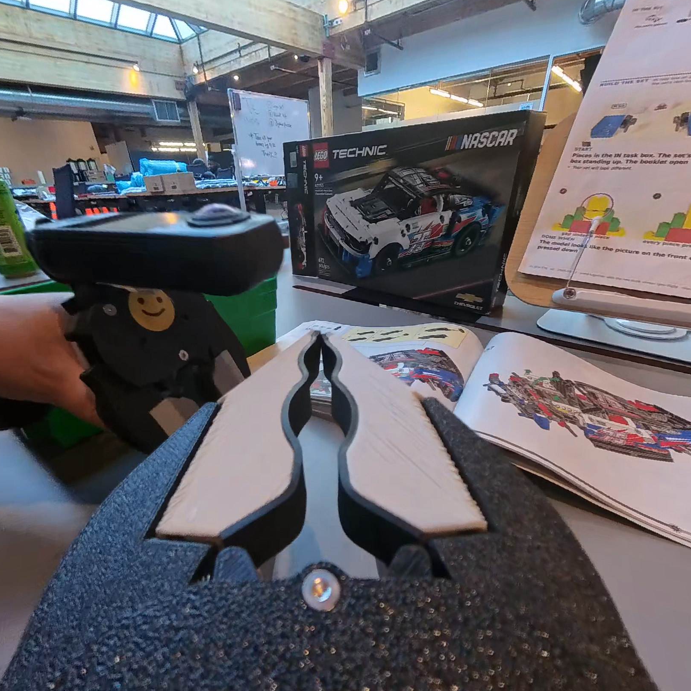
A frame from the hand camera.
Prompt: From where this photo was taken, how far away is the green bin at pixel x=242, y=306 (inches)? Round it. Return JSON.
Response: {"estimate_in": 16}

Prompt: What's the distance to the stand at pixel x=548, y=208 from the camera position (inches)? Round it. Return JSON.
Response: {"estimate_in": 18}

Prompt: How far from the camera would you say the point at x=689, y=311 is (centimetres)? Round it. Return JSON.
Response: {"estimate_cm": 36}

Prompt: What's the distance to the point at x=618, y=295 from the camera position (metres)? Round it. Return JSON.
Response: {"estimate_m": 0.39}

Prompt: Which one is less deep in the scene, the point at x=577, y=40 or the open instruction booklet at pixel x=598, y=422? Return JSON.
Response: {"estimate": "open instruction booklet at pixel x=598, y=422"}

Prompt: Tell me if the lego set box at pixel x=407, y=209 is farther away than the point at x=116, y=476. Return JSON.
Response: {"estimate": true}

